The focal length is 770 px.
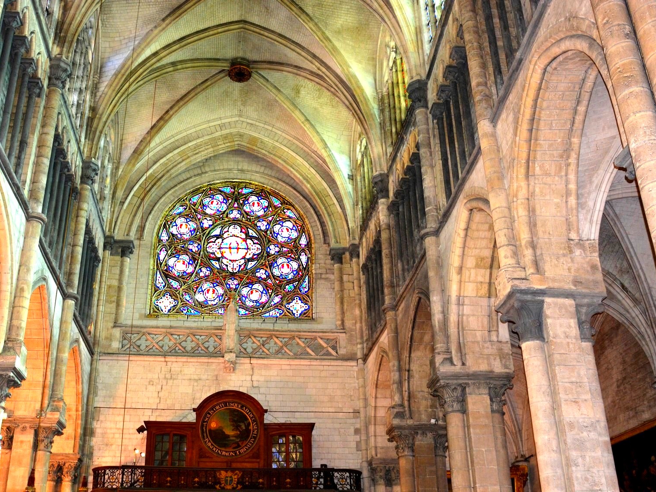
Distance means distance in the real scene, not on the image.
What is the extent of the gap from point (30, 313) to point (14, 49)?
5.62 metres

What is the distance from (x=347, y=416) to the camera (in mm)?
23305

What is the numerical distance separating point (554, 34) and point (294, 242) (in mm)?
17328

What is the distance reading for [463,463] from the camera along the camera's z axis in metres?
13.3

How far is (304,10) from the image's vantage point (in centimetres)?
2155

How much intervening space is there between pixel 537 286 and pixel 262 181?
18.1m

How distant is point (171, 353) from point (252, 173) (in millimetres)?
7377

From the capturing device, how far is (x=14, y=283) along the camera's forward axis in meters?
13.0

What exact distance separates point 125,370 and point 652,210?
18943 millimetres

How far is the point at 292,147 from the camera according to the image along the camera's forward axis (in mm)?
26648

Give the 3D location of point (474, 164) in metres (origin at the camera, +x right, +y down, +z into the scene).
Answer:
(2.48, -1.38, 13.18)

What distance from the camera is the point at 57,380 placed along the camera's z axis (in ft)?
55.4

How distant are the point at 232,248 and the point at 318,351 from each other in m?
4.75

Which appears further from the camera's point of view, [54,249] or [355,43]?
[355,43]

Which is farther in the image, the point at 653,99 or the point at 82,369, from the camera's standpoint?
the point at 82,369

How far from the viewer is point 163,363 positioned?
2319cm

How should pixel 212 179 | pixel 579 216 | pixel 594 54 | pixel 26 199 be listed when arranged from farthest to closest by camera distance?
pixel 212 179
pixel 26 199
pixel 579 216
pixel 594 54

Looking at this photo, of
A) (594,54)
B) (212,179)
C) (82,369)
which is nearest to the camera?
(594,54)

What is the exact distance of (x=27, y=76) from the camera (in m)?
13.9

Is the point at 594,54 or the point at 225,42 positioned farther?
the point at 225,42

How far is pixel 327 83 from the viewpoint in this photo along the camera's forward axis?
2295 centimetres

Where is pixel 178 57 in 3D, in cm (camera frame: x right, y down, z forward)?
(-454, -570, 2328)

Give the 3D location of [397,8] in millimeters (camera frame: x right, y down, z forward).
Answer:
(1584, -5414, 17674)
